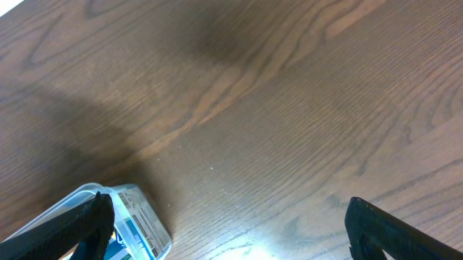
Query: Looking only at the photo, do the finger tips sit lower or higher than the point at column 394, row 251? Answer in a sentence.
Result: In the photo, the finger tips appear higher than the point at column 394, row 251.
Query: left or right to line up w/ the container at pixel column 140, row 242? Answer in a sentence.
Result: To reach the container at pixel column 140, row 242, the hand has to go left.
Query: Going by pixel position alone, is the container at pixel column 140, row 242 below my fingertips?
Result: Yes.
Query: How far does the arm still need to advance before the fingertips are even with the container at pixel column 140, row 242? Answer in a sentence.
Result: The forward distance from the fingertips along the gripper's pointing direction to the container at pixel column 140, row 242 is 12.0 cm.
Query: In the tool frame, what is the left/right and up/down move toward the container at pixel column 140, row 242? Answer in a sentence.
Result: The alignment correction needed for the container at pixel column 140, row 242 in gripper coordinates is 10.4 cm left and 16.2 cm down.
